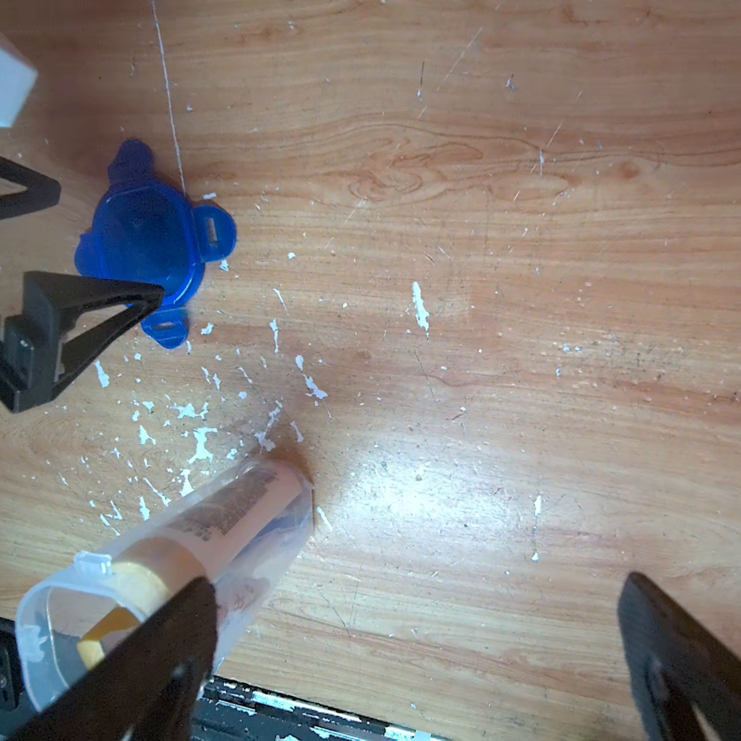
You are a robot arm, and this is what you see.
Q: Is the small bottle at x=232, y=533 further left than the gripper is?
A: Yes
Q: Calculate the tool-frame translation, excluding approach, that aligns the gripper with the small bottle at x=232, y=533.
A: 10.1 cm left, 8.7 cm down
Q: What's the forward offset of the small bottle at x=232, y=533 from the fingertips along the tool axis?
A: Around 9.6 cm
